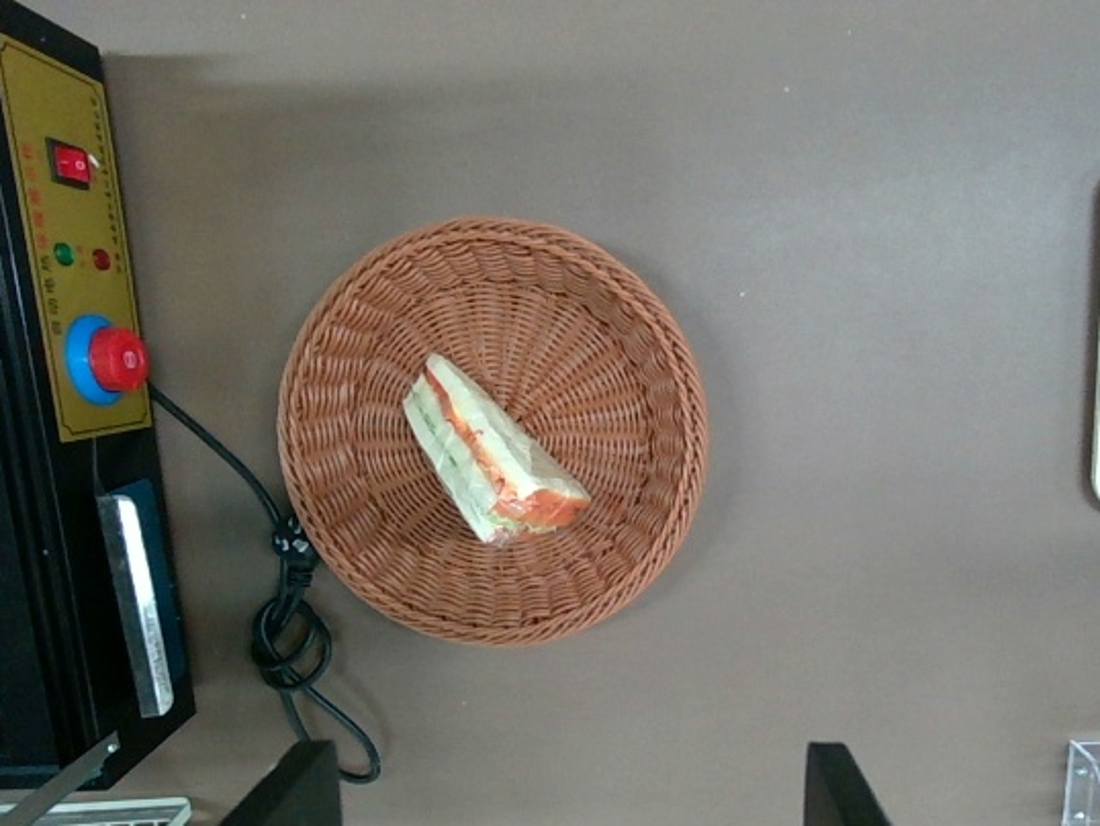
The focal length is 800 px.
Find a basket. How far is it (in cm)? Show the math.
Location: (565, 338)
Opposite edges: (279, 432), (706, 432)
Size in pixels = 706 - 279 = 427 px
True size: about 29.0 cm
Depth = focal length * true size / size in pixels = 800 * 29.0 / 427 = 54.3 cm
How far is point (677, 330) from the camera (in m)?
0.524
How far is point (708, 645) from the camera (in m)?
0.630
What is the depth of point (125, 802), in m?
0.644
